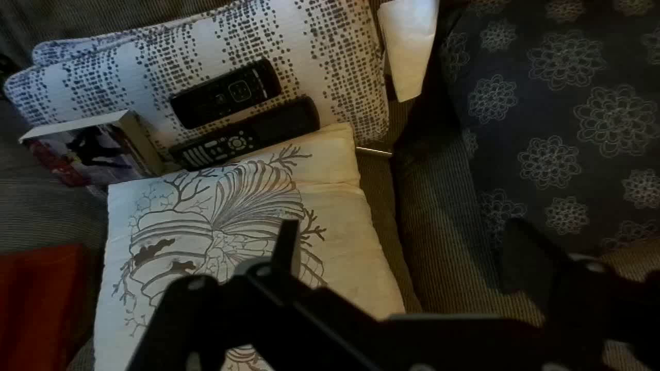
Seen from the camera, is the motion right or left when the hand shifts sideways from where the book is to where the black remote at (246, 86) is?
Right.
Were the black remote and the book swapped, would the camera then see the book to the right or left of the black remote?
Right.
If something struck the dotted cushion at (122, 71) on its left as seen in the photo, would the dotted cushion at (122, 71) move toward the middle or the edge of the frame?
The middle.
